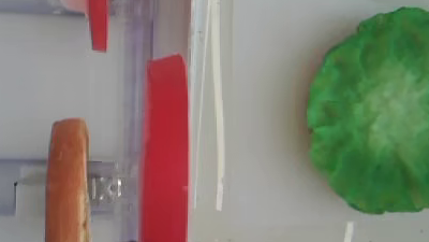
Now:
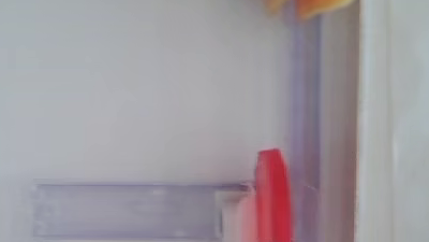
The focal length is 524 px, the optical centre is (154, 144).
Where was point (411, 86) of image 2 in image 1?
out of view
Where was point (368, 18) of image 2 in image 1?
out of view
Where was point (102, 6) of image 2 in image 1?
out of view
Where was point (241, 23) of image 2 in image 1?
out of view
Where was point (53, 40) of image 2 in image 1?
out of view
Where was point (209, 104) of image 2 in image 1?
out of view
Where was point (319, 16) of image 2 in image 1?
out of view
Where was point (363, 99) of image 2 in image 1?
out of view
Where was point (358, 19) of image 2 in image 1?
out of view
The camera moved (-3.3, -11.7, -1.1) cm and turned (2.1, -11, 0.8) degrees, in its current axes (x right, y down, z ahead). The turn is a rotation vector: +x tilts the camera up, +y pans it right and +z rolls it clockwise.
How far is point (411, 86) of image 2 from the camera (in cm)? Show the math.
Same point in image 1: out of view, so can't triangulate
Estimated depth ≈ 29.4 cm
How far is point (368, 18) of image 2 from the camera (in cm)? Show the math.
Same point in image 1: out of view, so can't triangulate
Estimated depth ≈ 28.5 cm
